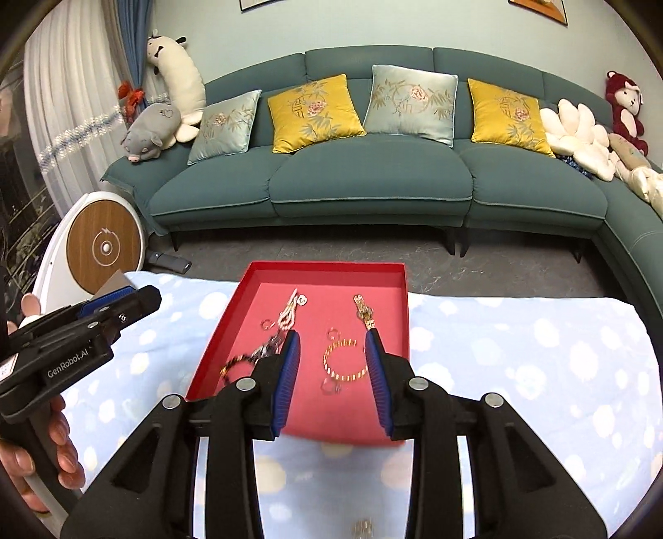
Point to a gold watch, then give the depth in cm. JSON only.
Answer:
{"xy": [365, 313], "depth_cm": 34.6}

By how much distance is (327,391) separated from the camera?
0.904 ft

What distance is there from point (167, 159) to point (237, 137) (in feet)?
1.42

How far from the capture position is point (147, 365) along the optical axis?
0.32 m

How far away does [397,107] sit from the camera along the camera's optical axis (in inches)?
36.50

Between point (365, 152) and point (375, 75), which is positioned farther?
point (375, 75)

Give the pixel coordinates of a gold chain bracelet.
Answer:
(346, 361)

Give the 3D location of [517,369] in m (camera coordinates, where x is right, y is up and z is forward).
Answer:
(0.239, -0.129, 0.244)

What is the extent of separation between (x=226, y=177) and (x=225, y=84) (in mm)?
868

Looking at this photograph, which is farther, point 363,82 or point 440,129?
point 363,82

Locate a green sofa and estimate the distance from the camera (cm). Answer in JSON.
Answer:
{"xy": [373, 187], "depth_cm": 77.4}

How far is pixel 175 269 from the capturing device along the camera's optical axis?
1.12 metres

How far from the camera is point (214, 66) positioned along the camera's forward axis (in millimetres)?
1182

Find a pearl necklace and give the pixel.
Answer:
(289, 315)

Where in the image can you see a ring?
(332, 386)

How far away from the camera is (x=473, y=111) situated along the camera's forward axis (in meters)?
0.91

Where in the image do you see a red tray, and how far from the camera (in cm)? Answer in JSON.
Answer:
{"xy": [327, 265], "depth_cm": 37.4}

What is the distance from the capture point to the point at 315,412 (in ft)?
0.84

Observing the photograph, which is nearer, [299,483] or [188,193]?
[299,483]

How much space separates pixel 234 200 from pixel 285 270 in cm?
63.7

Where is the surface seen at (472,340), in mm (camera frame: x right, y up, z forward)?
(186, -94, 292)

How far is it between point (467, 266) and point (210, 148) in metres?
1.34

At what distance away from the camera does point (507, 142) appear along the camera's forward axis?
0.81 m
